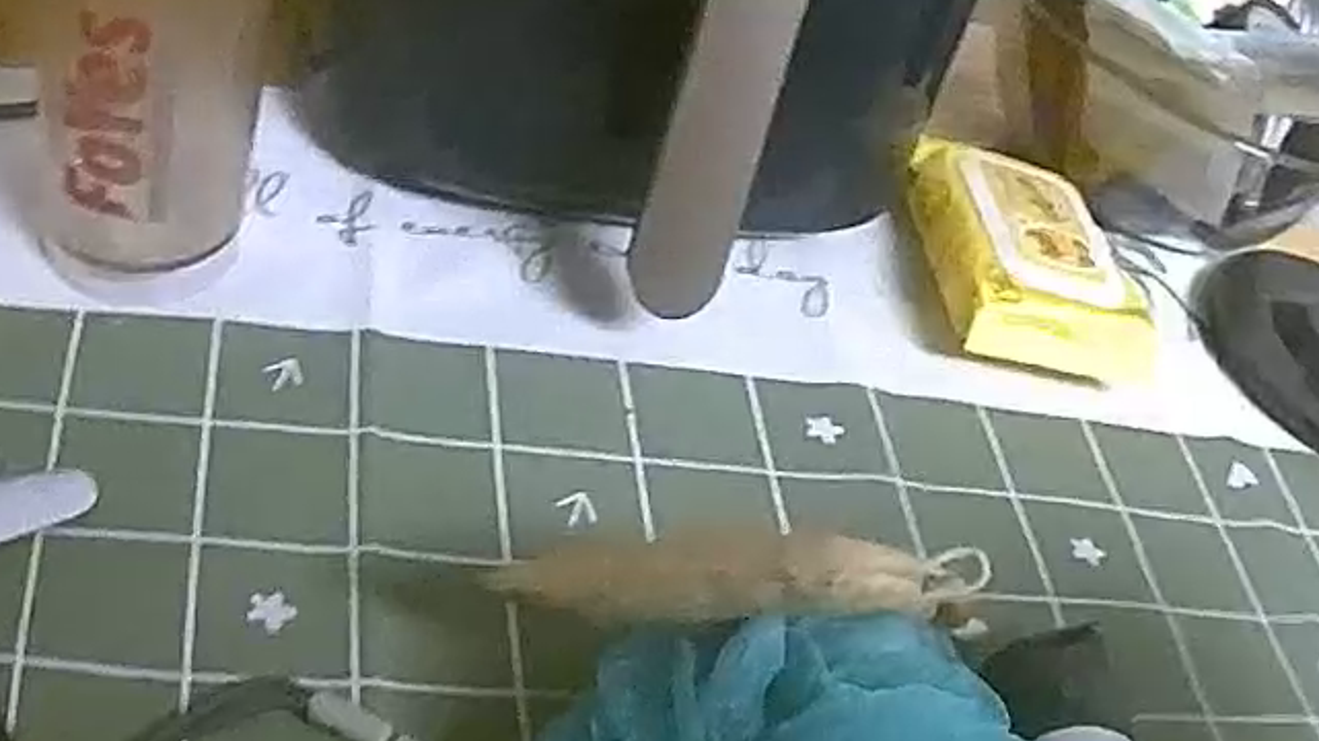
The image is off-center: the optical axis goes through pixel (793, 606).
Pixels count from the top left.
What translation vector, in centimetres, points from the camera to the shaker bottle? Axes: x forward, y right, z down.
[39.7, -17.5, -17.1]
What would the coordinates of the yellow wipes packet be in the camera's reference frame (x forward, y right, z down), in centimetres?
[60.3, 10.5, -13.4]
